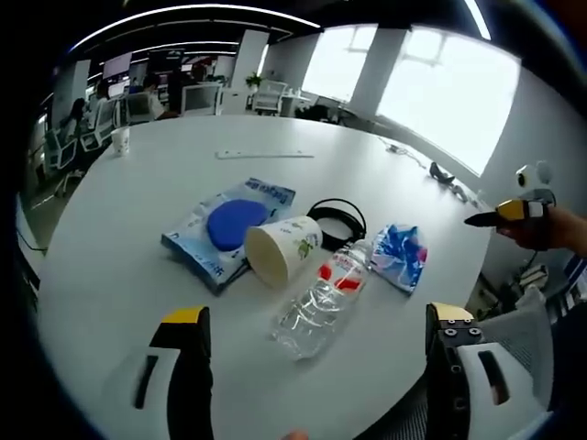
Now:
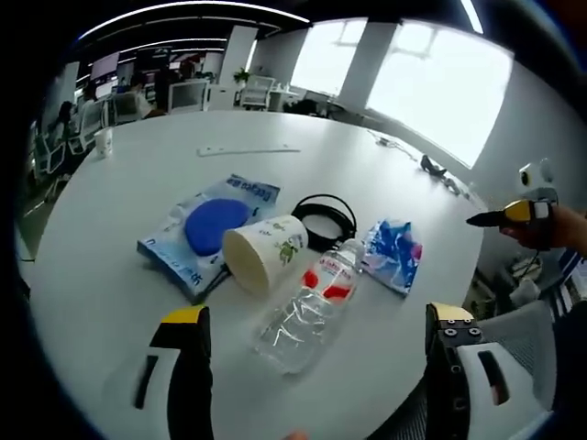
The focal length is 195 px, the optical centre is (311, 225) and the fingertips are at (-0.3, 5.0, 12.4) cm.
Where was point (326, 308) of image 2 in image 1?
[339, 298]
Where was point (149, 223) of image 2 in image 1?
[169, 219]
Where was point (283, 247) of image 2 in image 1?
[301, 243]
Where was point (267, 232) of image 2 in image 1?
[287, 230]
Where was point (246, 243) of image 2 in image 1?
[269, 238]
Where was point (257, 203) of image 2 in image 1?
[274, 205]
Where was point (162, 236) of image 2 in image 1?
[186, 231]
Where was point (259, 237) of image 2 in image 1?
[280, 234]
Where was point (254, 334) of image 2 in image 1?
[272, 322]
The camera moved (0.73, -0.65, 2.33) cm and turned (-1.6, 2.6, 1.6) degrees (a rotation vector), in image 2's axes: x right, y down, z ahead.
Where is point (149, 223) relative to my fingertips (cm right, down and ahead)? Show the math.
Same point in image 1: (169, 219)
Lens distortion: too large to triangulate
Depth ~ 21.4 cm
Right of the camera ~ -24.3 cm
Down from the camera ~ -0.4 cm
From the fingertips = (right, down, depth) - fingertips = (-24.3, -0.4, 21.4) - (-0.3, 5.0, 12.4) = (-24.0, -5.4, 9.0) cm
Between the fingers? no
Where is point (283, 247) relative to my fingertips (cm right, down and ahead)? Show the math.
Same point in image 1: (301, 243)
Lens distortion: small
Without the rotation = (301, 243) rotated by (1.6, -2.6, -1.6) degrees = (293, 238)
Disparity in x = 293 - 283 = 10 px
Pixels from centre = 293 - 311 = -18 px
Depth = (focal length * move right - pixels from centre * move ahead) / disparity = (195 * 0.73 - (-18) * 2.33) / 10 = (142.35 - (-41.94)) / 10 = 184.29 / 10 = 18.4 cm
Right of the camera = (x - centre x) * depth / focal length = (283 - 311) * 18.4 / 195 = -2.6 cm
Down from the camera = (y - centre y) * depth / focal length = (247 - 225) * 18.4 / 195 = 2.1 cm
From the fingertips = (right, down, depth) - fingertips = (-2.6, 2.1, 18.4) - (-0.3, 5.0, 12.4) = (-2.3, -2.9, 6.0) cm
Between the fingers? no
